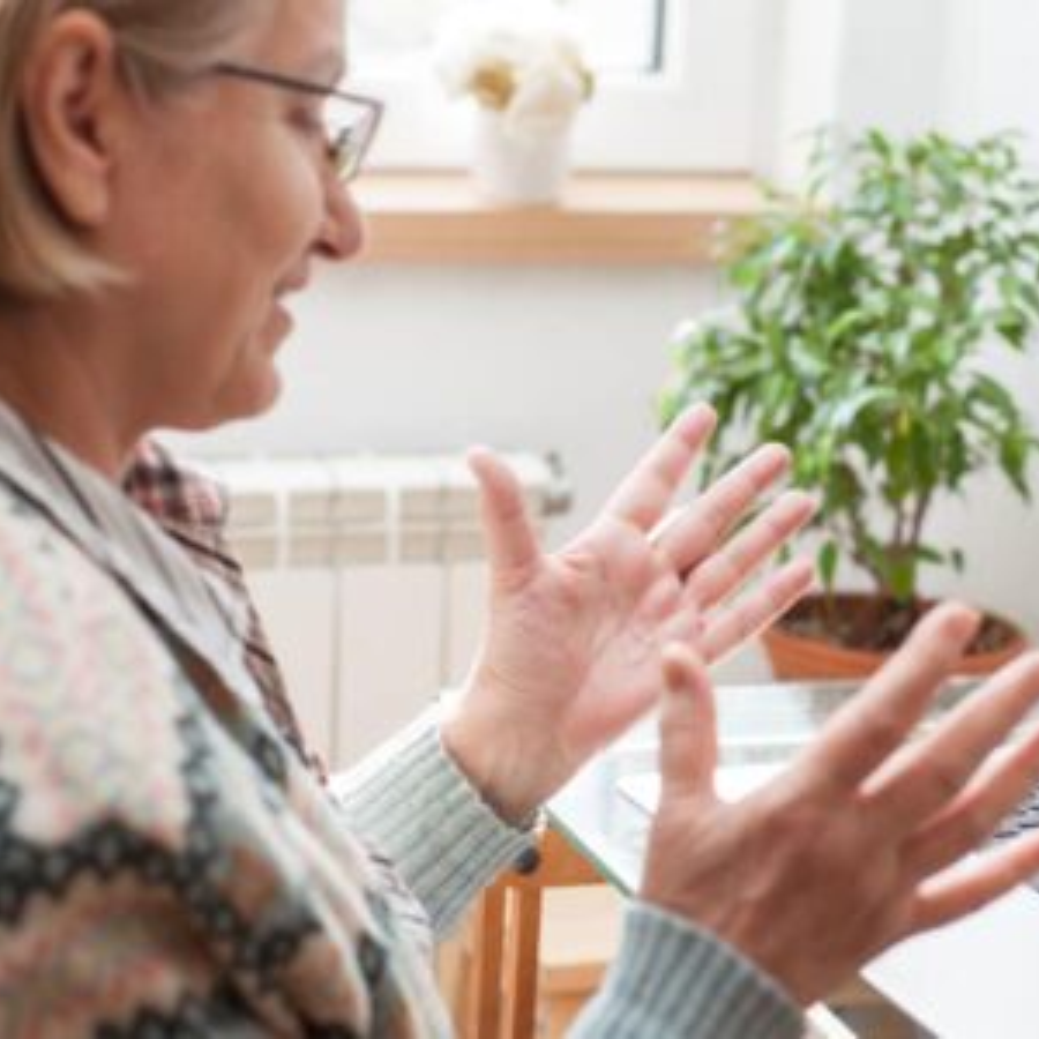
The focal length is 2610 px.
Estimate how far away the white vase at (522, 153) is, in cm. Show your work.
Edge pixels: (474, 158), (568, 158)
Actual size ≈ 9.2 cm
Size in the image = 568 - 474 = 94 px
Depth = focal length · actual size / size in the image = 2610 · 9.2 / 94 = 255.4 cm
